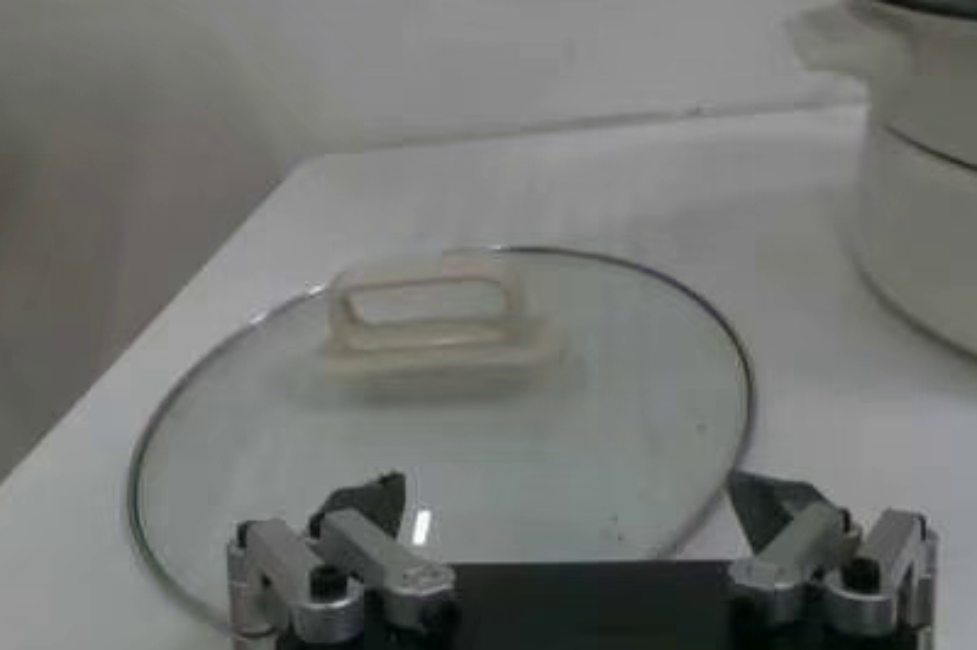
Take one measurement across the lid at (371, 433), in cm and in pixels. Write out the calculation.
Physical span ≈ 28.0 cm
Endpoints: (133, 473), (747, 372)
Span in pixels = sqrt((747 - 133)^2 + (473 - 372)^2) = 622 px
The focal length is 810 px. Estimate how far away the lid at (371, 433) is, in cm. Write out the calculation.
Depth = focal length * physical span / span in pixels = 810 * 28.0 / 622 = 36.5 cm
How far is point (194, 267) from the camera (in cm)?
81.1
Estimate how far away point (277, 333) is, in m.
0.449
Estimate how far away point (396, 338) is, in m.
0.360
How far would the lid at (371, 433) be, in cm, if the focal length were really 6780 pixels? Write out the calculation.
Depth = focal length * physical span / span in pixels = 6780 * 28.0 / 622 = 305.2 cm
